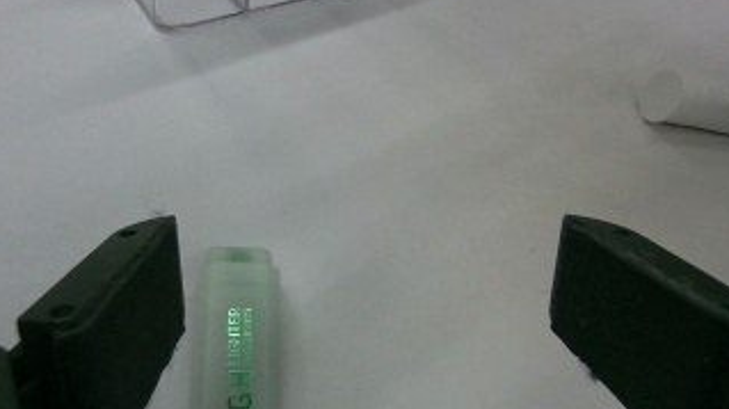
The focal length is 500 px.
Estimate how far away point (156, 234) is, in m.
0.079
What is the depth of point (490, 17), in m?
0.285
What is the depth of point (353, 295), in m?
0.169
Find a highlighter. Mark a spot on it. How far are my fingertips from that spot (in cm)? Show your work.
Where the fingertips would meet: pixel (371, 241), depth ~ 11.4 cm
Highlighter: pixel (231, 389), depth ~ 13.2 cm
Forward = object depth - fingertip depth = 13.2 - 11.4 = 1.8 cm
Right of the fingertips ~ -3.5 cm
Down from the fingertips ~ 4.1 cm
Total distance = sqrt(forward**2 + right**2 + down**2) = sqrt(1.8**2 + (-3.5)**2 + 4.1**2) = 5.7 cm
